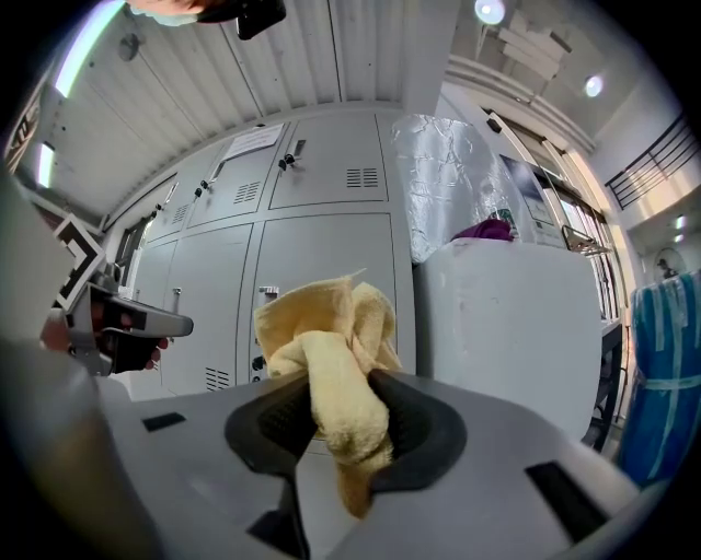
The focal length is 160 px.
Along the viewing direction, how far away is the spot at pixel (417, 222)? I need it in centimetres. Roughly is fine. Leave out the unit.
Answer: 35
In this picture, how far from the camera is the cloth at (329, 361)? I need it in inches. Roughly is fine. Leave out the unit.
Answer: 3
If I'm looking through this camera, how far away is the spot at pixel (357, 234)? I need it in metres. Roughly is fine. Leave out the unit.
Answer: 0.30
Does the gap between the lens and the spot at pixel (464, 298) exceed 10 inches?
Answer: nope
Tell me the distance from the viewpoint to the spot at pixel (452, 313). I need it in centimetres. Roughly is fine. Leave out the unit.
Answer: 21
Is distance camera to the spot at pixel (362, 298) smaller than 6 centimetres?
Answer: nope
